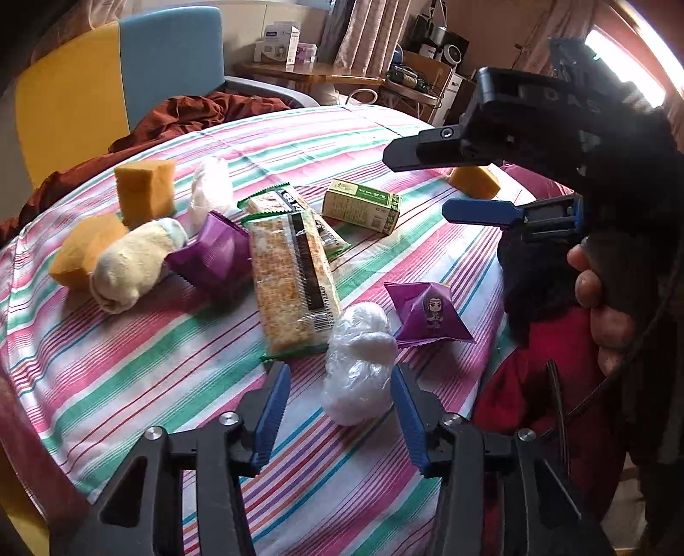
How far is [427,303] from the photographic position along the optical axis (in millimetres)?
169

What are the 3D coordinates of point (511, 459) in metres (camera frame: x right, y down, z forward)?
(0.056, 0.052, 0.060)

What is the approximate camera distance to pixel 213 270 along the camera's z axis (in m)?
0.160

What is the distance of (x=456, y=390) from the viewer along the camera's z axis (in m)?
0.167

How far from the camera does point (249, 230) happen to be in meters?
0.176

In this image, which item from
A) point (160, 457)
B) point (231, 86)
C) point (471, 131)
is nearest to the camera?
point (160, 457)

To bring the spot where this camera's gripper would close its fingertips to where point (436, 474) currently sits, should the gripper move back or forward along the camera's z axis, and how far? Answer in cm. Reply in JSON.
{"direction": "back", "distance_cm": 6.6}

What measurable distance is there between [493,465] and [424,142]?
0.128 m

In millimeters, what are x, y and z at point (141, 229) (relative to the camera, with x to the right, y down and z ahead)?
(-138, -49, 139)

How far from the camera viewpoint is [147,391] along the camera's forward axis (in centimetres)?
12.5

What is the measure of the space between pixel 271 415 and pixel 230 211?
0.687ft

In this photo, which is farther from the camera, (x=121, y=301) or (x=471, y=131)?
(x=121, y=301)

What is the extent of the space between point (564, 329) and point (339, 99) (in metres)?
1.185

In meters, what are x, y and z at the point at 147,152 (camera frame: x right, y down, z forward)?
(-0.296, -0.226, 0.274)

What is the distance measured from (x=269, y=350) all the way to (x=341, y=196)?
15.6cm

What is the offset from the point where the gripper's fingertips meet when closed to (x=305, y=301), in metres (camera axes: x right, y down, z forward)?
(-0.021, -0.033, 0.029)

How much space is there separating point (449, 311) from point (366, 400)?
0.279 ft

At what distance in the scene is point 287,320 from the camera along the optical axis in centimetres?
15.4

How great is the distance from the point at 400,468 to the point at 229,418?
11.2cm

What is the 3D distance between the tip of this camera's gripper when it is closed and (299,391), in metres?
0.038

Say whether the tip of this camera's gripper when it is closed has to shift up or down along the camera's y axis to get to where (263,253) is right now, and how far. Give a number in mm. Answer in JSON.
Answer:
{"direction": "up", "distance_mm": 65}

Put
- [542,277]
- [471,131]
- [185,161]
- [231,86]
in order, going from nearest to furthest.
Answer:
1. [471,131]
2. [542,277]
3. [185,161]
4. [231,86]

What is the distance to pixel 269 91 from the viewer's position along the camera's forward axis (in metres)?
0.567

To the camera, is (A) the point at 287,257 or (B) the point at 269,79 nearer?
(A) the point at 287,257

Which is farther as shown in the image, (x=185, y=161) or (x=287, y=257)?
(x=185, y=161)

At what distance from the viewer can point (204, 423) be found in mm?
126

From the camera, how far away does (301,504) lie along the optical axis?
110 millimetres
